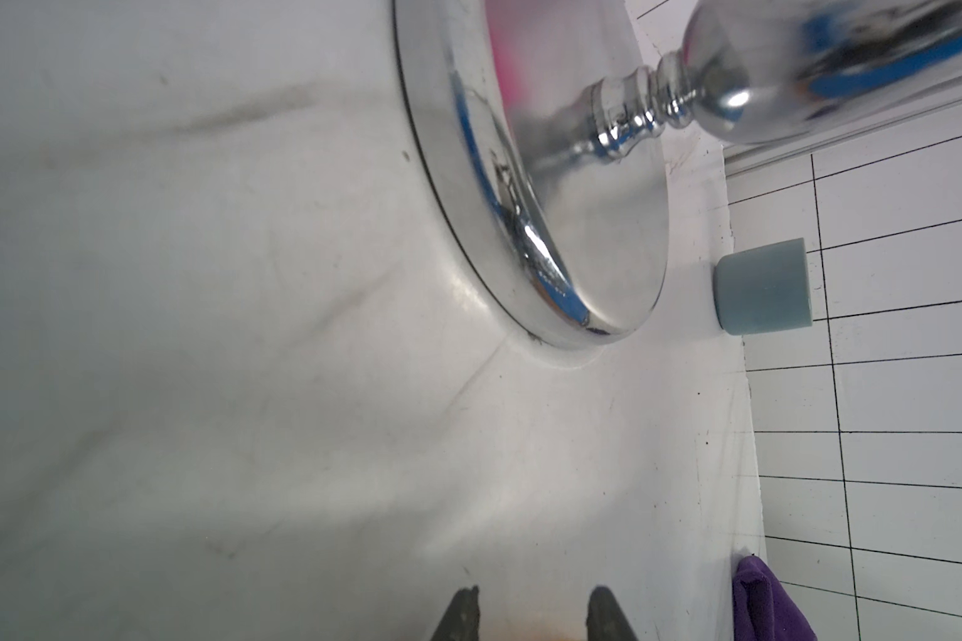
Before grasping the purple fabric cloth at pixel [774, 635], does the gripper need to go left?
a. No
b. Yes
a

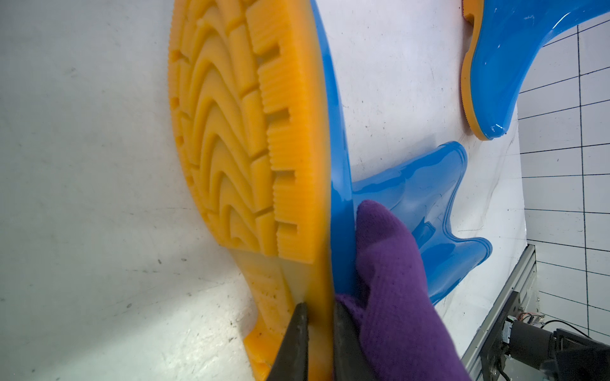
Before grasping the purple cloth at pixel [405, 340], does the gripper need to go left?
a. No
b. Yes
a

